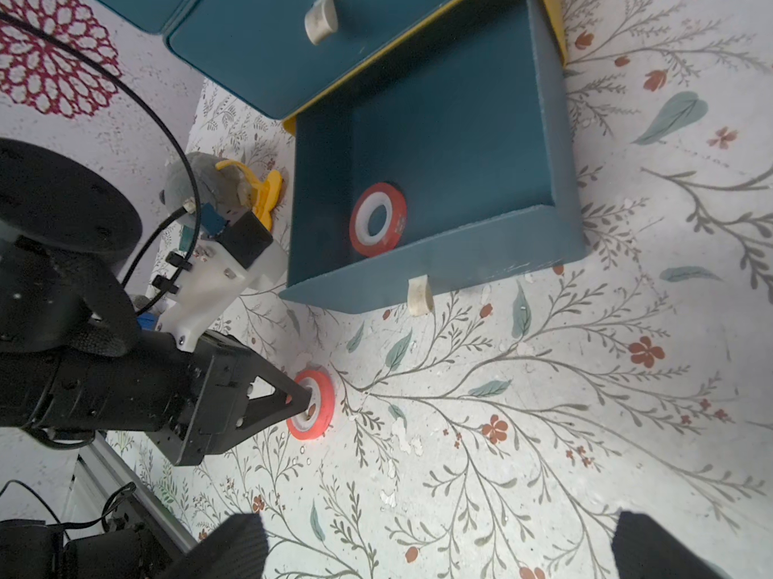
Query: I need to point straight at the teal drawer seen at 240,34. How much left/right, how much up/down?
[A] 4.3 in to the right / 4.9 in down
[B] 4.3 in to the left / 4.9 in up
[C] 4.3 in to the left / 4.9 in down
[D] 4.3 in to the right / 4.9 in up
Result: B
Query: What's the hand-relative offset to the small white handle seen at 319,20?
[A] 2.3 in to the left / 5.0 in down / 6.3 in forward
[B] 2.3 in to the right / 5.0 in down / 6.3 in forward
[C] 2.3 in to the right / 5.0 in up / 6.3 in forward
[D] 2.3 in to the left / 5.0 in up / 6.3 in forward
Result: D
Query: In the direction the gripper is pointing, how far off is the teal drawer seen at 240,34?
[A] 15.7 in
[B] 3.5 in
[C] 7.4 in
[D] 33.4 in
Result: C
